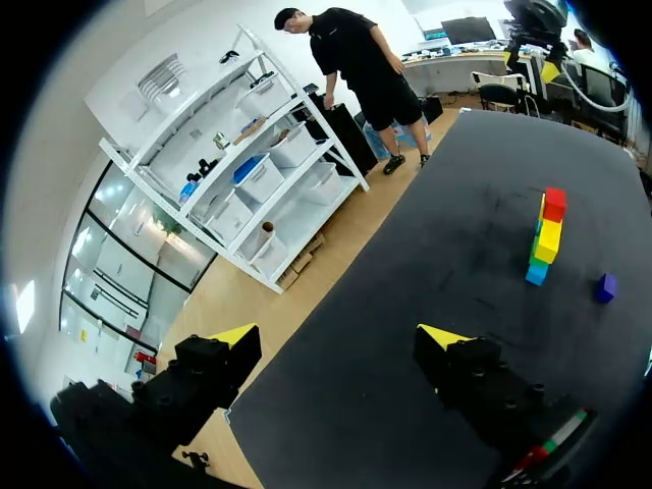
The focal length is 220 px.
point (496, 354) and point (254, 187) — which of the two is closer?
point (496, 354)

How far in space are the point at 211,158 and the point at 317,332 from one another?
5.175ft

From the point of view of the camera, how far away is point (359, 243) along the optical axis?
146.0 centimetres

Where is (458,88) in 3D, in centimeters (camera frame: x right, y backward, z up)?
(167.7, -194.1, 219.8)

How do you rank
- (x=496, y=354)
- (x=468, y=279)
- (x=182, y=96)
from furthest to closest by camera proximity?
(x=182, y=96), (x=468, y=279), (x=496, y=354)

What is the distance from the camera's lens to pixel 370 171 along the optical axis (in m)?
1.90

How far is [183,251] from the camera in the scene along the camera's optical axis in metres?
2.43

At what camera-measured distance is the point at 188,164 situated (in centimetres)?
125.0

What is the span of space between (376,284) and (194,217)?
1.57m

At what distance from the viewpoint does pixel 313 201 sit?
172.0 cm

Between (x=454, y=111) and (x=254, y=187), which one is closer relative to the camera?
(x=254, y=187)

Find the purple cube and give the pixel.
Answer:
[606, 288]

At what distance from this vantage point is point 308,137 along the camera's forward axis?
133.8cm

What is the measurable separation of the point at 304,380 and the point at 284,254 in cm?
124.3

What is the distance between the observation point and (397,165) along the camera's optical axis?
1.72m

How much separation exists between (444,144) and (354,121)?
1410 millimetres

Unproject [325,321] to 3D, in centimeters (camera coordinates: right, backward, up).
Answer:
(-2.0, -38.3, -13.4)

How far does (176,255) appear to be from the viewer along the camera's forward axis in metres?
2.38
